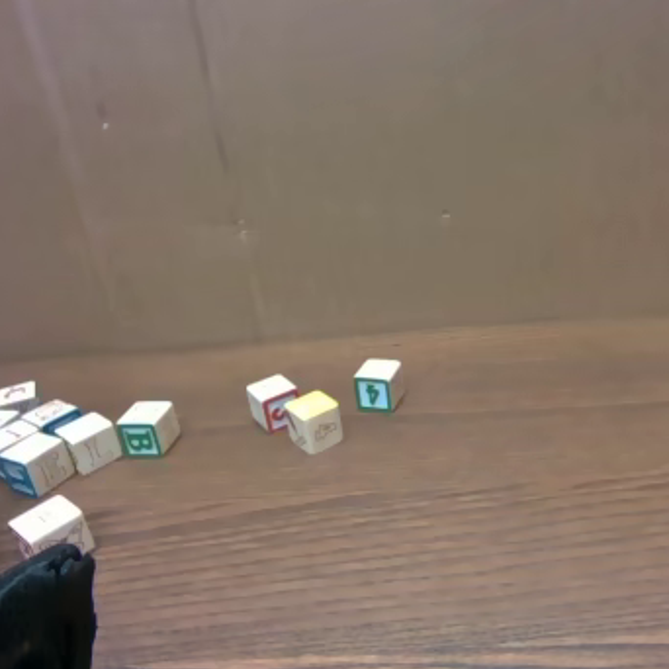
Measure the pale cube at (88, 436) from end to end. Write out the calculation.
Physical span: about 3.6 cm
Edge pixels: (80, 420), (103, 465)
Span in pixels = sqrt((103 - 80)^2 + (465 - 420)^2) = 51 px
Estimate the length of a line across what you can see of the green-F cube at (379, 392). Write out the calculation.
Physical span: about 3.9 cm
Edge pixels: (379, 360), (379, 411)
Span in pixels = 411 - 360 = 51 px
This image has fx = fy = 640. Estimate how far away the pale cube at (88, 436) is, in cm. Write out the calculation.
Depth = focal length * physical span / span in pixels = 640 * 3.6 / 51 = 45.2 cm
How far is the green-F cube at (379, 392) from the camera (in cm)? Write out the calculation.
Depth = focal length * physical span / span in pixels = 640 * 3.9 / 51 = 48.9 cm
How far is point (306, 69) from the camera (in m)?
0.54
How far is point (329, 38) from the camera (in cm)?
52.7
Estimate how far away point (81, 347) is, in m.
0.65
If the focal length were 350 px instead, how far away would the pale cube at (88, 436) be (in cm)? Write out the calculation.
Depth = focal length * physical span / span in pixels = 350 * 3.6 / 51 = 24.7 cm
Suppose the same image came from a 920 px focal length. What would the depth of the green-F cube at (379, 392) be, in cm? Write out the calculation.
Depth = focal length * physical span / span in pixels = 920 * 3.9 / 51 = 70.4 cm
